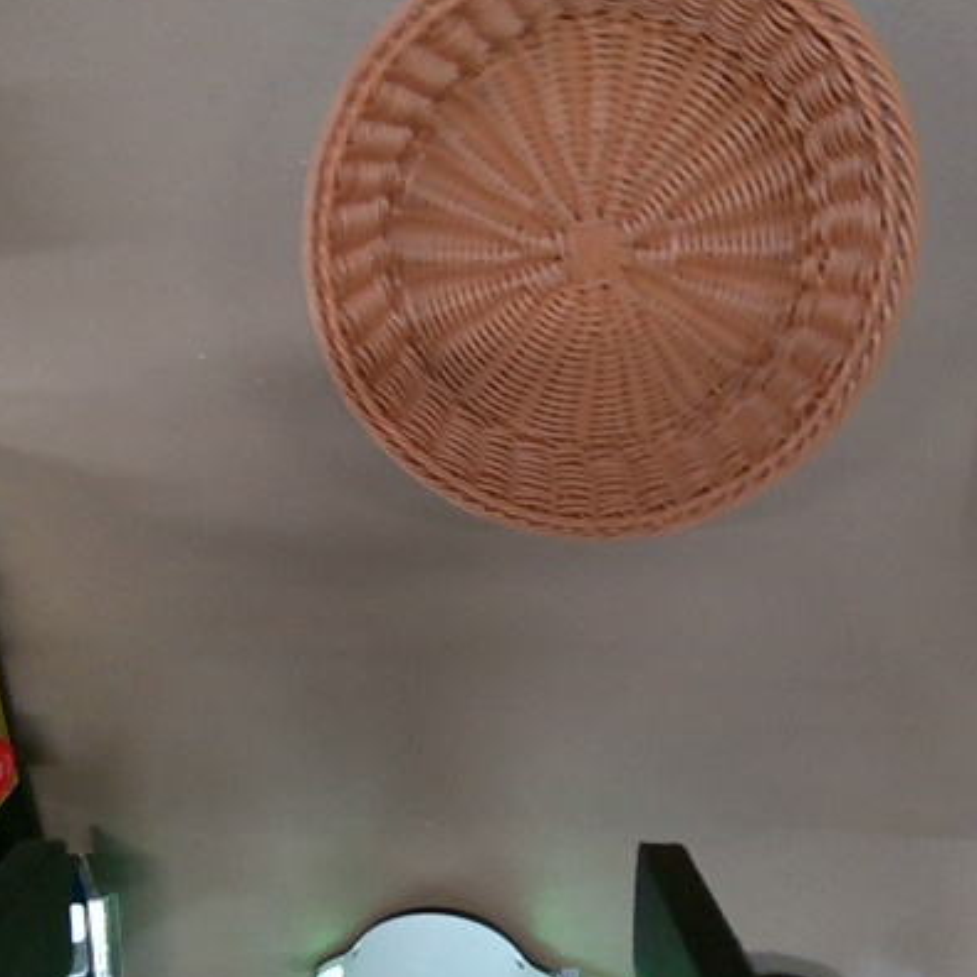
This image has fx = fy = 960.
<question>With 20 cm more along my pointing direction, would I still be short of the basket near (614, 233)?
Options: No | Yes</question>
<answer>Yes</answer>
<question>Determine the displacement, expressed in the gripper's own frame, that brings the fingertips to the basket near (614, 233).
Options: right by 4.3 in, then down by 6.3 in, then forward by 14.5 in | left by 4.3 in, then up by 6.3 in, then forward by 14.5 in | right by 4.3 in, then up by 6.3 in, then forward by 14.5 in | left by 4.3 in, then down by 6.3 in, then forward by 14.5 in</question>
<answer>right by 4.3 in, then up by 6.3 in, then forward by 14.5 in</answer>
